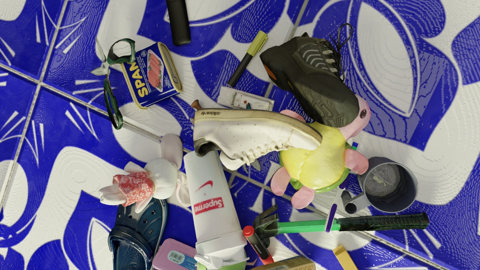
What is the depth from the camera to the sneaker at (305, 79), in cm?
59.6
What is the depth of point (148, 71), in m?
0.68
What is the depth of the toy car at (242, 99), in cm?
68.2
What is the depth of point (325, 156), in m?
0.59
